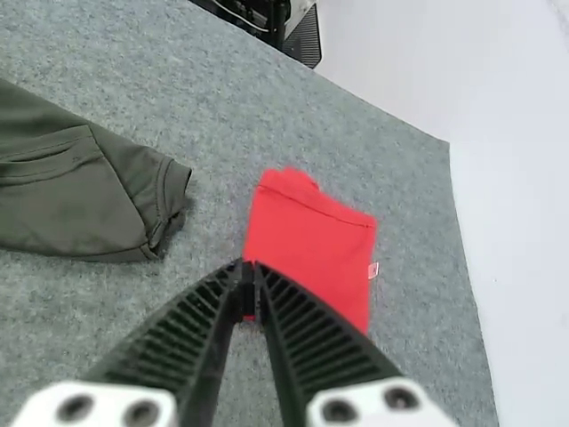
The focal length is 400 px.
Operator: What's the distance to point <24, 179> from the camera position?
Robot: Its depth is about 32.3 cm.
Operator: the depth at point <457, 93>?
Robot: Roughly 73.7 cm from the viewpoint.
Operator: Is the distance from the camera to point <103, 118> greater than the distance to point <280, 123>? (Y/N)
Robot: N.
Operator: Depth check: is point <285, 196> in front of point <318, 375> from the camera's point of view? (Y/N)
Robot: N.
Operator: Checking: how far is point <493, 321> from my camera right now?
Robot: 55.5 cm from the camera.
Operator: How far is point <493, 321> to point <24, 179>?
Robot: I get 57.6 cm.
